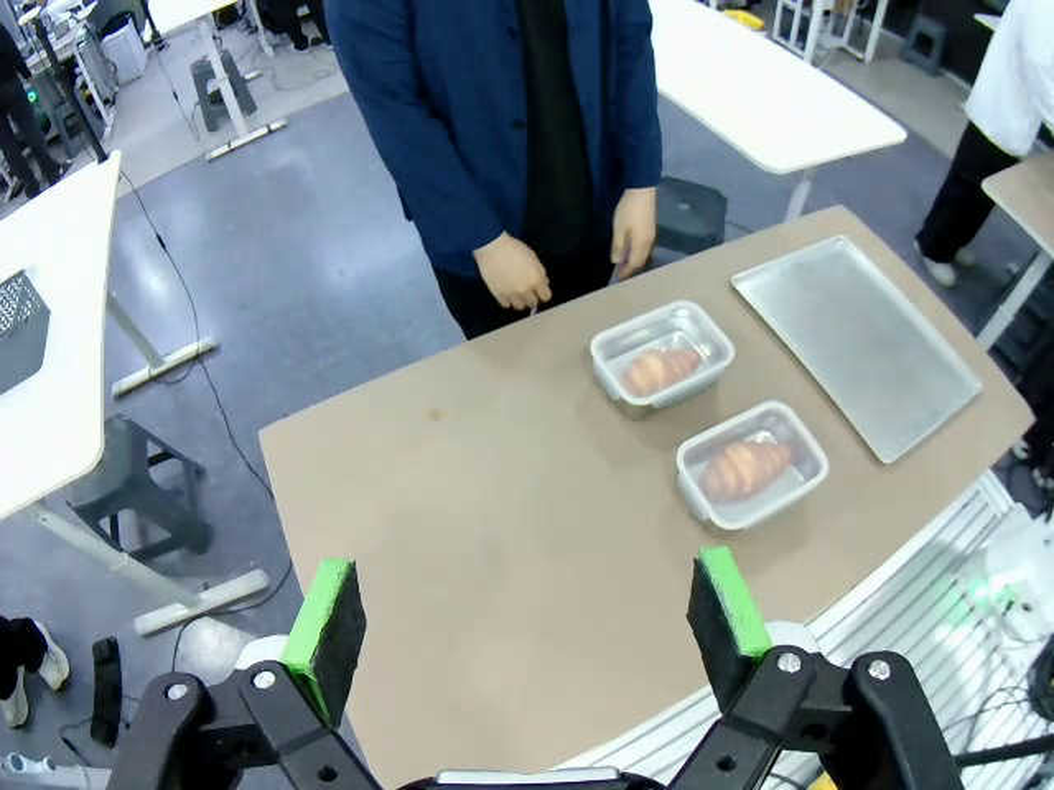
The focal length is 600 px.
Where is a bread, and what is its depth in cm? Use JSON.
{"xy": [745, 468], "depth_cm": 74.2}
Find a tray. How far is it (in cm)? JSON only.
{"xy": [895, 377], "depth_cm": 85.5}
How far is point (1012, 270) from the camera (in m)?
2.192
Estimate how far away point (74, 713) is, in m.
1.351
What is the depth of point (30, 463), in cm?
82.8
